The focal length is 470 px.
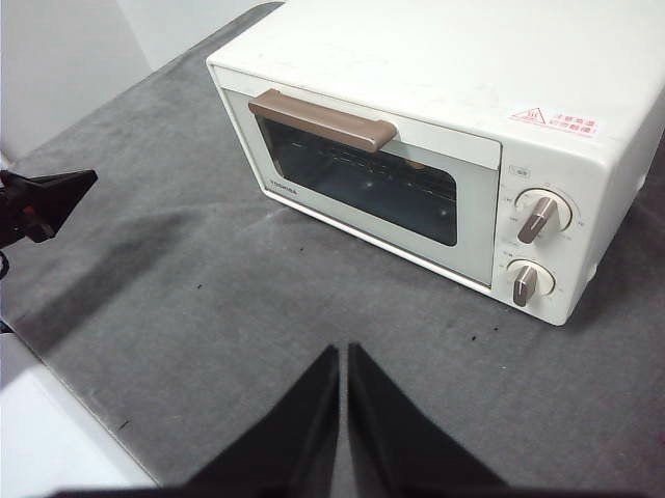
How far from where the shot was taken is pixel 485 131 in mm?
300

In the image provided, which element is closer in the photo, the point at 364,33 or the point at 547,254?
the point at 547,254

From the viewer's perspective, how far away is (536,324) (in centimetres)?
42.3

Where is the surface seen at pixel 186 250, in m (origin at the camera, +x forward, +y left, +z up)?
(0.568, 0.187, -0.004)

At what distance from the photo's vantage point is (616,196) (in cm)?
32.2

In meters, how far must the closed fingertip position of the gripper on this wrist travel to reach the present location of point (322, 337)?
0.338

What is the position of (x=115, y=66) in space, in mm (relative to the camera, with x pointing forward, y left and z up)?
(1395, 666, 536)

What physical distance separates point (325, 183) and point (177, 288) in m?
0.207

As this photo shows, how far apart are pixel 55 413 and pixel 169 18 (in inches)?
43.94

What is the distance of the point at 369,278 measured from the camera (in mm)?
491

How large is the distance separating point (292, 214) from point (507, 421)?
0.331 metres

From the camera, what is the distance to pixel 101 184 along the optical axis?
2.264 ft

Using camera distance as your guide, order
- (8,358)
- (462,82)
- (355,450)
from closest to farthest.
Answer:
(355,450) < (462,82) < (8,358)

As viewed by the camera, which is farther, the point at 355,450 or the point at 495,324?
the point at 495,324

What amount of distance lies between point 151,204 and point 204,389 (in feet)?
0.995

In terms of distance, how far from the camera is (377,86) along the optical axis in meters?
0.355

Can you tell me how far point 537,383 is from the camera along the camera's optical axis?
15.34 inches

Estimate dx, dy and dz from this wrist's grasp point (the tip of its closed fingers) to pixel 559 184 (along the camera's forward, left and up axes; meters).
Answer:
(0.166, -0.133, 0.069)

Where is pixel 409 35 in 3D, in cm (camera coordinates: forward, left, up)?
(39.6, -5.8, 17.9)

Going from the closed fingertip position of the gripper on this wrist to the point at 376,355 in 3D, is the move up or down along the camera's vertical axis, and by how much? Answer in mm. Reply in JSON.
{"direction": "down", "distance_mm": 70}

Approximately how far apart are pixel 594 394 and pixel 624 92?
0.757ft

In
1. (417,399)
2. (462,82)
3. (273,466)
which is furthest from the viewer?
(417,399)

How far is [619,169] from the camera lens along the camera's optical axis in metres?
0.279

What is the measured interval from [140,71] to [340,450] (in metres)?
1.430

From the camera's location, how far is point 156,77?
0.881 metres

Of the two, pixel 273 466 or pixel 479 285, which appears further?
pixel 479 285

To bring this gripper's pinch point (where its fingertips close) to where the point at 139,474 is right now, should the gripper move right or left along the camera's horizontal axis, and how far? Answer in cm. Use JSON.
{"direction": "left", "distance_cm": 17.3}
